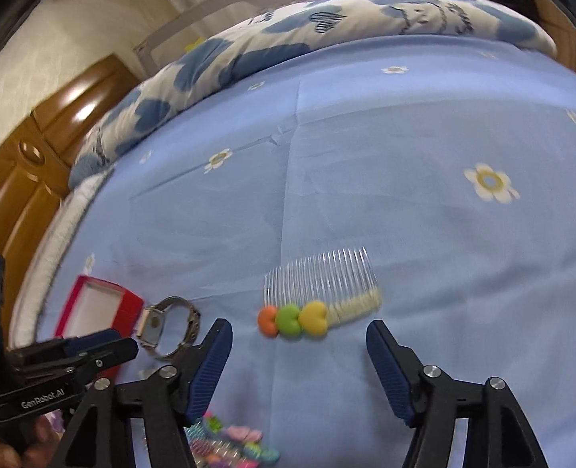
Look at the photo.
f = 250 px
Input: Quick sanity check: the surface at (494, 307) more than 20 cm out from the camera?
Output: No.
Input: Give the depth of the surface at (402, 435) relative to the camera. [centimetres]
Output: Estimated at 8.3 cm.
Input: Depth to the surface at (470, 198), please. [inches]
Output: That's 5.9 in.
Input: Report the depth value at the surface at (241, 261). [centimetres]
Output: Looks like 19.9 cm.
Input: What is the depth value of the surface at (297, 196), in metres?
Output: It's roughly 0.219 m from the lens.
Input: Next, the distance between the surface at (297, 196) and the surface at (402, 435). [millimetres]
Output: I'd say 198 mm.
